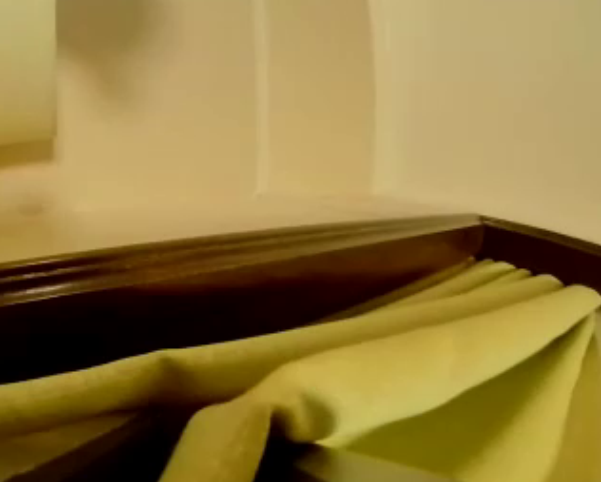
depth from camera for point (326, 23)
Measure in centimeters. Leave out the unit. 97.2
